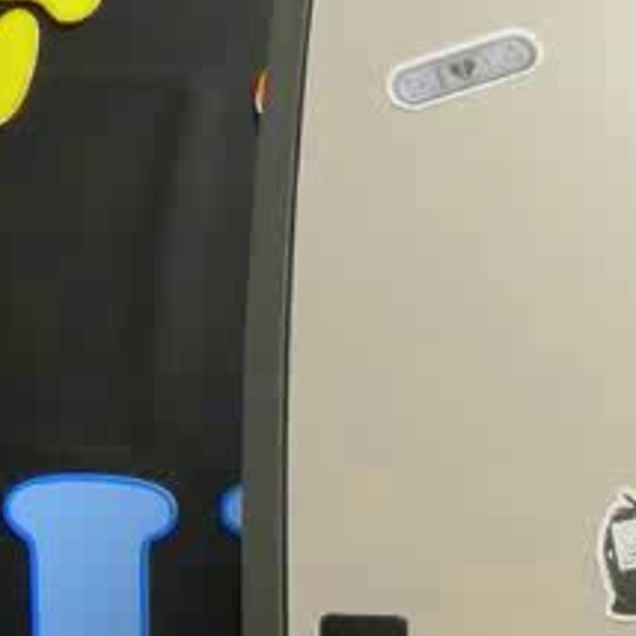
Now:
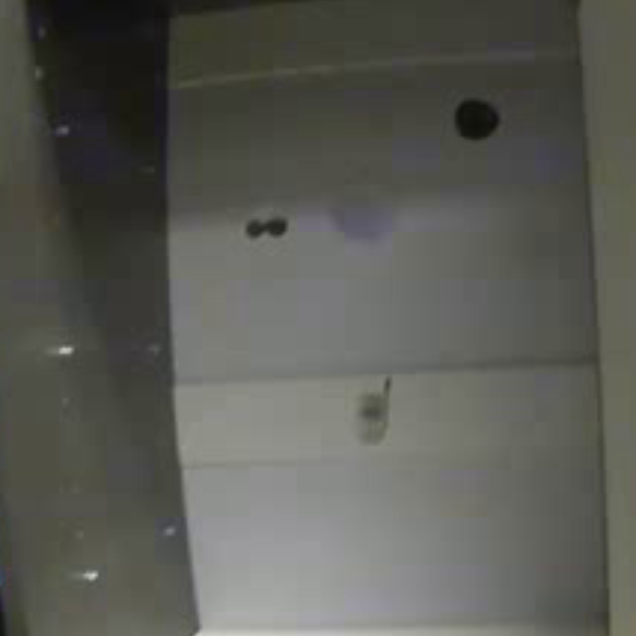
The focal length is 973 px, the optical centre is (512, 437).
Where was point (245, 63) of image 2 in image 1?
hidden
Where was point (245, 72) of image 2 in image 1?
hidden
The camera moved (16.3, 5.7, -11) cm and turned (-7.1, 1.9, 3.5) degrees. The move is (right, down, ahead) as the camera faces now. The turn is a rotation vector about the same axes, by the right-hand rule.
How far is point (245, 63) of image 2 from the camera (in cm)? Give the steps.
Match in image 1: hidden, so can't triangulate
Depth ≈ 71.4 cm
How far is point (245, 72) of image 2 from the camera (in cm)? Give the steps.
Match in image 1: hidden, so can't triangulate
Depth ≈ 71.5 cm
